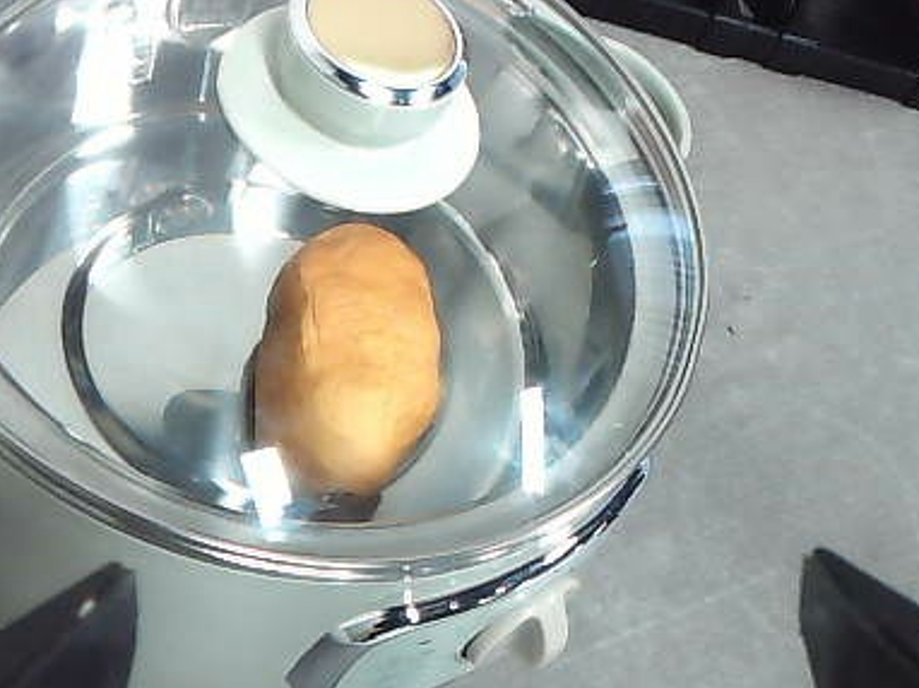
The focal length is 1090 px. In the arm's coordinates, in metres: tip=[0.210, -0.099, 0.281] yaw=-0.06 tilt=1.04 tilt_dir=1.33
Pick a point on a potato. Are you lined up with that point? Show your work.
Potato: pixel (342, 354)
Going straight down, the gripper lands: below the picture
Error right in the picture: about 0.006 m
Error up in the picture: about 0.142 m
Picture right, in the arm's axes = (cos(yaw), sin(yaw)) = (cos(-0.06), sin(-0.06)) = (0.998, -0.060)
Picture up, in the arm's axes = (-sin(yaw), cos(yaw)) = (0.060, 0.998)
Move = error right * picture right + error up * picture up = 0.006 * (0.998, -0.060) + 0.142 * (0.060, 0.998) = (0.015, 0.141) m
New position = tip + move = (0.210, -0.099) + (0.015, 0.141) = (0.225, 0.042) m
Distance to move = sqrt(0.015^2 + 0.141^2) = 0.142 m
Lined up (within 0.02 m)? 0.142 >= 0.02, so no
